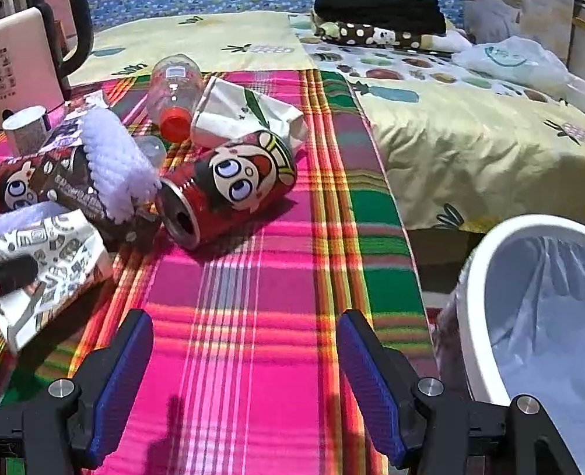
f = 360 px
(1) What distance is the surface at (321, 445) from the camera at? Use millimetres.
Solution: 137 mm
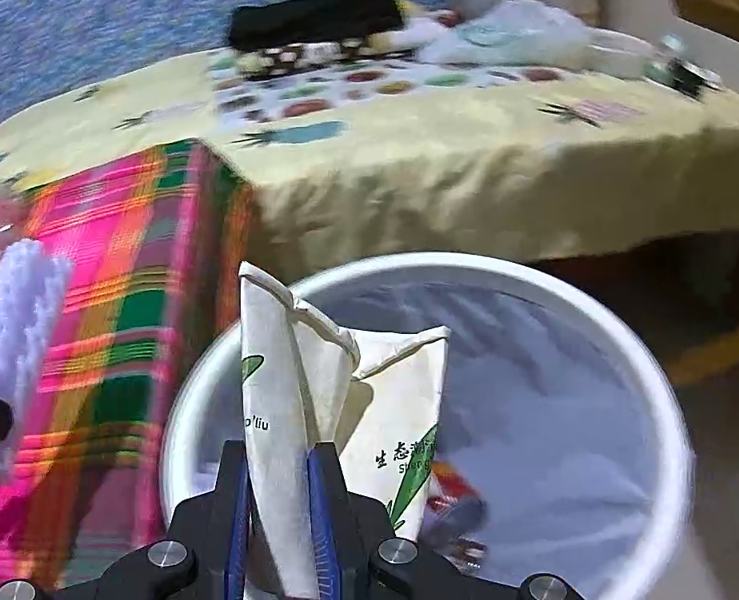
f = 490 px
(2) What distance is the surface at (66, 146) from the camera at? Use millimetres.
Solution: 878 mm
